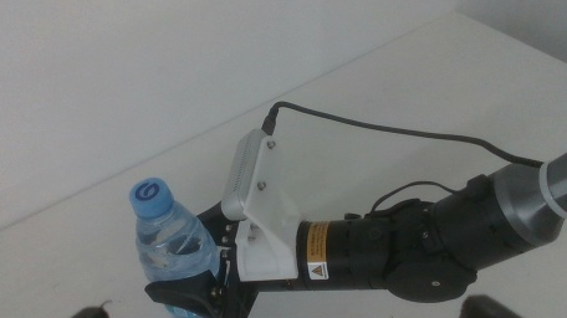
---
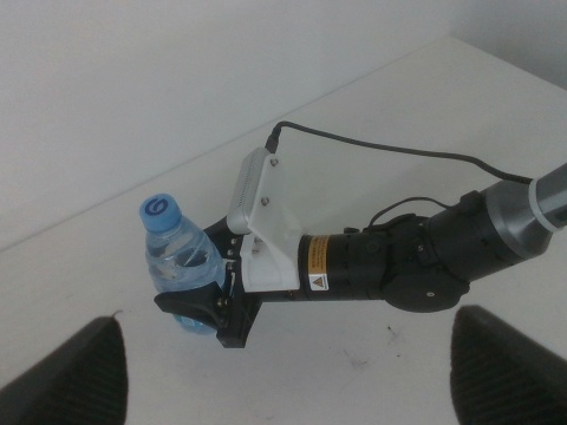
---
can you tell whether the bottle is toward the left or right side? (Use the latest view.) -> Left
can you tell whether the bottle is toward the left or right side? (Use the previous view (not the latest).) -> Left
